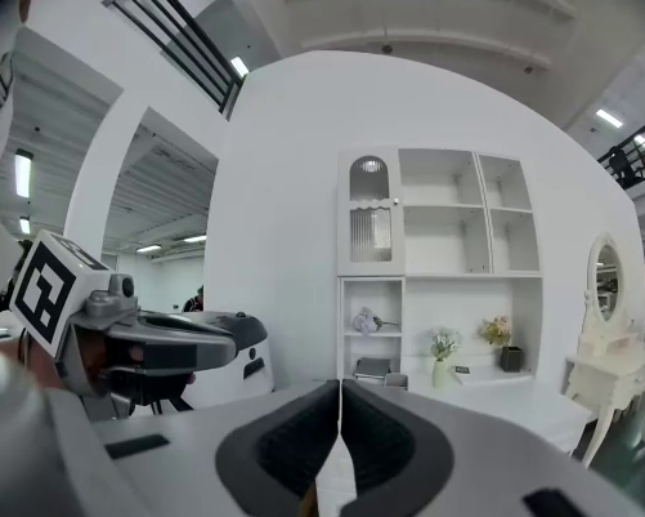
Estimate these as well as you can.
**Is the spot at column 507, row 393 less than 190mm away from where the picture was taken? Write 1 for yes and 0 for no.**
0

**Which lies at a shorter distance from the camera: the spot at column 386, row 262 or the spot at column 166, row 228?**
the spot at column 386, row 262

**Distance of the spot at column 326, row 215 from the lens?**
1199mm

**Find the distance between the spot at column 166, row 228 and the spot at column 386, row 262.**
4847mm

**The spot at column 372, row 235 is less than 1500mm from camera, true? Write 1 for yes and 0 for no.**
1

**Say the depth of the spot at column 305, row 244.**
1214mm

**From the camera, how far is the spot at column 408, row 293?**
1002mm

